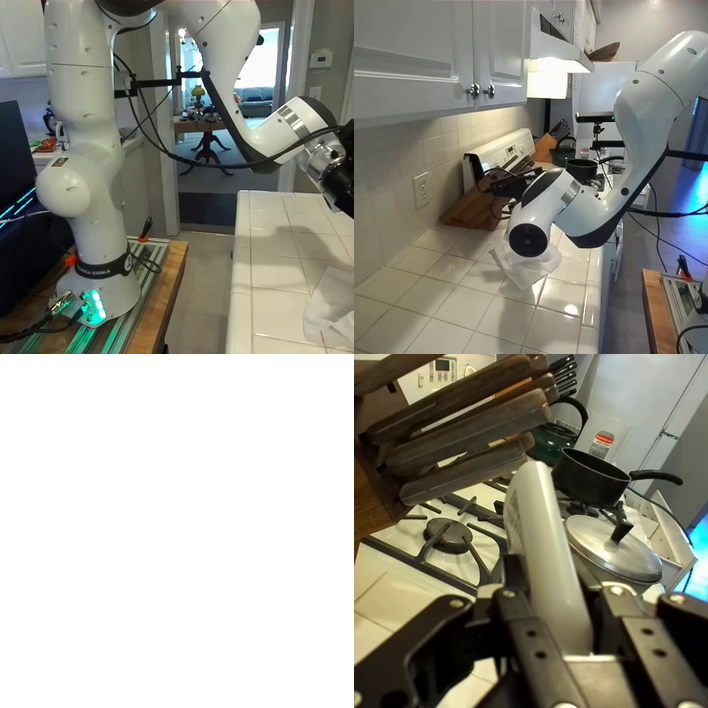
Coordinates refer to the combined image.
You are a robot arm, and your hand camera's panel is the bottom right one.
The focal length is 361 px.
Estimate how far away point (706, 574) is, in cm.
321.2
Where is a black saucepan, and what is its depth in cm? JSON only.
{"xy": [593, 476], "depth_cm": 83.1}
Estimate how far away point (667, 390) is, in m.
1.59
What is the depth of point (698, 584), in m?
2.97
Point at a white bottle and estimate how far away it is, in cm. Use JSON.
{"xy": [541, 536], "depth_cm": 15.8}
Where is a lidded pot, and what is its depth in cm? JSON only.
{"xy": [612, 551], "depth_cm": 51.3}
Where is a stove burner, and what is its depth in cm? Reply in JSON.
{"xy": [447, 535], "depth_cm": 58.3}
